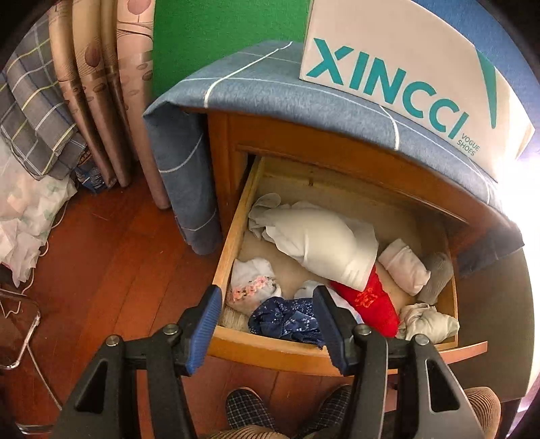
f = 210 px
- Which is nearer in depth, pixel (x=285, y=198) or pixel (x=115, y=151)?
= pixel (x=285, y=198)
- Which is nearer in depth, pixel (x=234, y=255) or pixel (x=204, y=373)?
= pixel (x=234, y=255)
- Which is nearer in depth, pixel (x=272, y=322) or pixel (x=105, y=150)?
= pixel (x=272, y=322)
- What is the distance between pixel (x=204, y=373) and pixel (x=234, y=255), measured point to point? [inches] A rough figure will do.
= 15
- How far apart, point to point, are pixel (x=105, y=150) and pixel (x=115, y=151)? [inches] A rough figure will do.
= 2
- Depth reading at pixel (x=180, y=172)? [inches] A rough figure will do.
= 8
